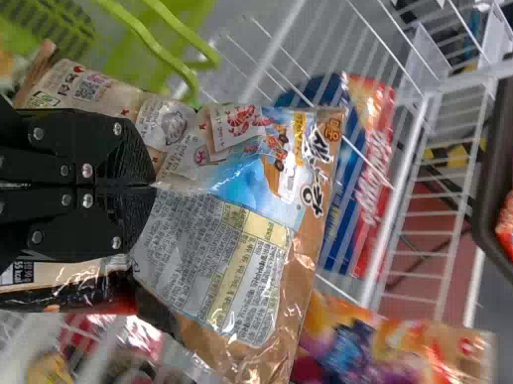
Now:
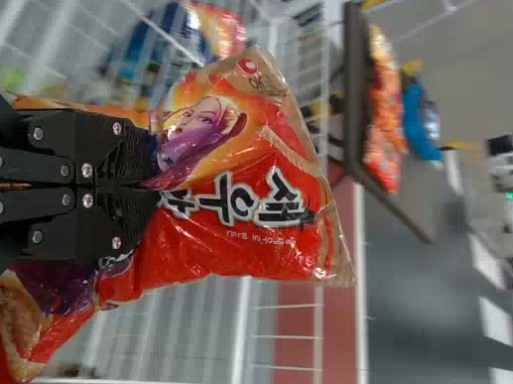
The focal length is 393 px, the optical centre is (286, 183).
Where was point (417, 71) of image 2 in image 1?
out of view
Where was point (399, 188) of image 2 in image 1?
out of view
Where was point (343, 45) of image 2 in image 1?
[496, 100]
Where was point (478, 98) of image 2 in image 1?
out of view
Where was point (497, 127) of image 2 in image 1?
out of view
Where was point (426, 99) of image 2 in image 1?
out of view
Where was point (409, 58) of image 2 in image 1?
out of view
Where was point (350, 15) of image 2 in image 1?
hidden
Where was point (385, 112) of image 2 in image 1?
out of view
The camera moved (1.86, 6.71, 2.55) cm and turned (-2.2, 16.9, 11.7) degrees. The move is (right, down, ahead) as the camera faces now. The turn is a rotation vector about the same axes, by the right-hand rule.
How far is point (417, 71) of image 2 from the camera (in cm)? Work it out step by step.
Same point in image 1: out of view, so can't triangulate
Depth by eye ≈ 188.0 cm
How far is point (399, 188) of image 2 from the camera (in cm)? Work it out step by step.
Same point in image 1: out of view, so can't triangulate
Depth by eye ≈ 141.3 cm
